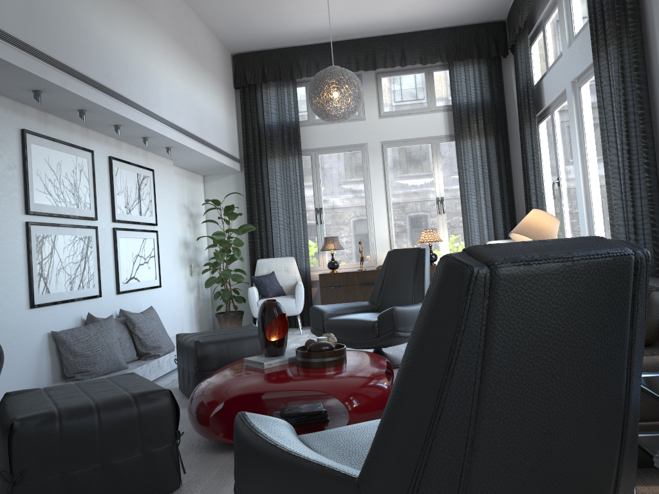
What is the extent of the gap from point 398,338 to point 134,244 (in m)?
2.42

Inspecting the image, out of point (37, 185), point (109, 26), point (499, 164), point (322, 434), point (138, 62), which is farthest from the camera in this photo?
point (499, 164)

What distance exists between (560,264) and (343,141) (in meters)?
5.99

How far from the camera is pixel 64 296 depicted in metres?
3.73

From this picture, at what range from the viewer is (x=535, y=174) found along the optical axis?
5.75 m

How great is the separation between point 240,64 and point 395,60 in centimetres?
184

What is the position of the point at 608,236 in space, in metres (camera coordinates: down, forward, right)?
(0.09, 4.33, 2.12)

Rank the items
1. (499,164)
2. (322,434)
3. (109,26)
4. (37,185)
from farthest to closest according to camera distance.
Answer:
(499,164) > (109,26) > (37,185) > (322,434)

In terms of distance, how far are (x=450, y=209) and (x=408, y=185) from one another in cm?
55

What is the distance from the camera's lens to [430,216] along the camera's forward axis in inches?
260

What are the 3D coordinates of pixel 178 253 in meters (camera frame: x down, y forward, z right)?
(0.29, 5.73, -1.52)

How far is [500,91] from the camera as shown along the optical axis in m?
6.45

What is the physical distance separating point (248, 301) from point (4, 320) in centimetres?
375

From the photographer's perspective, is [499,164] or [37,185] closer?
[37,185]

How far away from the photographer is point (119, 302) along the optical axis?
4468mm

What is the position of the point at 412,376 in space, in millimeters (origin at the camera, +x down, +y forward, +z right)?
(238, 891, 129)

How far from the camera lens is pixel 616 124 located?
362 centimetres

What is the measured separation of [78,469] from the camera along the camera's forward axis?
189cm

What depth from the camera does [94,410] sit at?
76.7 inches

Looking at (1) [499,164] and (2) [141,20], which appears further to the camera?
(1) [499,164]

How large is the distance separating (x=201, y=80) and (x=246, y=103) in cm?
119

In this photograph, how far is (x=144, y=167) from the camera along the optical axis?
507cm

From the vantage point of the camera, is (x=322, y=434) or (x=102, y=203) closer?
(x=322, y=434)
